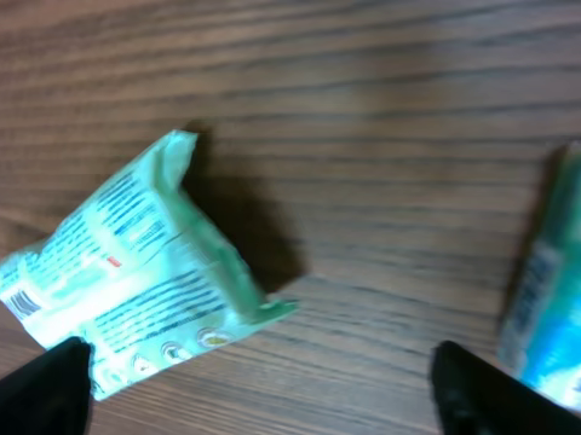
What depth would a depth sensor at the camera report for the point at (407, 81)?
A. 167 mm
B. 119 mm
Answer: B. 119 mm
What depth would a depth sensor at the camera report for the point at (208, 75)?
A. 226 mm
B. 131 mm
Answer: B. 131 mm
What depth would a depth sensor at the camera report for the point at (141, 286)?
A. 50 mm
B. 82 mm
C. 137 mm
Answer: C. 137 mm
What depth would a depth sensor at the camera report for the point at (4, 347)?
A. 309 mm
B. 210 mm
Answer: B. 210 mm
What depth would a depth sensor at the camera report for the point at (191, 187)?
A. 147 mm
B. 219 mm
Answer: A. 147 mm
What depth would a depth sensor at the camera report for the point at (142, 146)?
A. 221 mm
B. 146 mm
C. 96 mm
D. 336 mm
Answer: B. 146 mm
